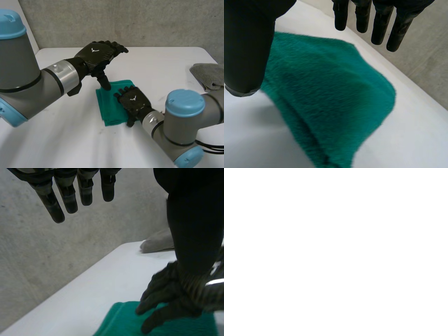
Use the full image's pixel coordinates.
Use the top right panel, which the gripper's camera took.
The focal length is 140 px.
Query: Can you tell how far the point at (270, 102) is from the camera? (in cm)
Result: Maybe 14.8 centimetres.
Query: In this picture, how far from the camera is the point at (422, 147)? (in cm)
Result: I'd say 22.9 centimetres.
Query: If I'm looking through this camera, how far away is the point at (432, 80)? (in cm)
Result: Its depth is about 57.1 centimetres.
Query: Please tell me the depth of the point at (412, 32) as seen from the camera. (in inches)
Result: Roughly 24.4 inches from the viewpoint.
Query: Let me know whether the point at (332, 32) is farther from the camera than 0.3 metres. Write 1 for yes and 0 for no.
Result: 1
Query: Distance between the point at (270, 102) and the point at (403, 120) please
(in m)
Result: It's about 0.242 metres.
